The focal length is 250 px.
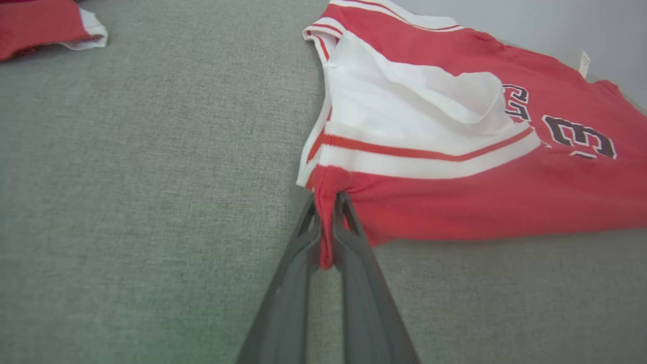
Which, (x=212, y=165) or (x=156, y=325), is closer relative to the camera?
(x=156, y=325)

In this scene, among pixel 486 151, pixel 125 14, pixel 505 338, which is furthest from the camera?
pixel 125 14

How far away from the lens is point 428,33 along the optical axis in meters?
0.221

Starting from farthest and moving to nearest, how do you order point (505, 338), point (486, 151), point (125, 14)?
point (125, 14) → point (486, 151) → point (505, 338)

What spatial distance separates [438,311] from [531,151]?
120mm

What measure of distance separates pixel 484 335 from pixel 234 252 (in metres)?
0.128

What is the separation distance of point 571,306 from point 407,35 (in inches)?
9.07

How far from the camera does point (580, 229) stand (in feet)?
0.516

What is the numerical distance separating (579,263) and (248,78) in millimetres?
245

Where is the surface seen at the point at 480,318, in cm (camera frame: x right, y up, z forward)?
(8.0, -6.4, 12.0)

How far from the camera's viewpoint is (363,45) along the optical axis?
17.0 centimetres

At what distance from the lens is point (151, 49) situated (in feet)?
0.501

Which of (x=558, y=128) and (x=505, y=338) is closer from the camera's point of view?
(x=505, y=338)

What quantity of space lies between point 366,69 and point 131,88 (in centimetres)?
14.2

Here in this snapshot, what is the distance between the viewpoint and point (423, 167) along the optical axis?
128 mm

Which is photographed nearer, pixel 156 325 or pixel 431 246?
pixel 156 325

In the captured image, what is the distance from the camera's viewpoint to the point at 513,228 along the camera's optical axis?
14.0 cm

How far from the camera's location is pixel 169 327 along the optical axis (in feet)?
0.307

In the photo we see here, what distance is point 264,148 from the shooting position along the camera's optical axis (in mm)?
135

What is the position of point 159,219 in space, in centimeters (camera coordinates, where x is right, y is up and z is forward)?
(-7.3, -1.2, 10.8)

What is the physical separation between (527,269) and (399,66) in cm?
15.7

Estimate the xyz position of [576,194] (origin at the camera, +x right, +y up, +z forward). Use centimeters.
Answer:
(16.8, -0.2, 15.4)

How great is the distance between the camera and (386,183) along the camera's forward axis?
12.1 centimetres
